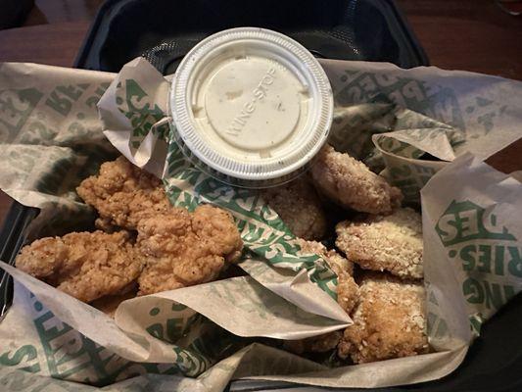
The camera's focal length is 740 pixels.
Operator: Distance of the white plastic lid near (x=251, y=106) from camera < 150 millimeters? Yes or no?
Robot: No.
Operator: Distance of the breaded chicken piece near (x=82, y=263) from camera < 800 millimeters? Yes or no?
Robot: Yes.
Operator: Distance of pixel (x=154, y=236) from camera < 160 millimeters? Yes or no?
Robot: No.
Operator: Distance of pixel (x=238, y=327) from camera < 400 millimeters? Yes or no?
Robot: Yes.
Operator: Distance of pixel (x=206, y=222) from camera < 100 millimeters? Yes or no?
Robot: No.
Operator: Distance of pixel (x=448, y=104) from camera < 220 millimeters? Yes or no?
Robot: No.
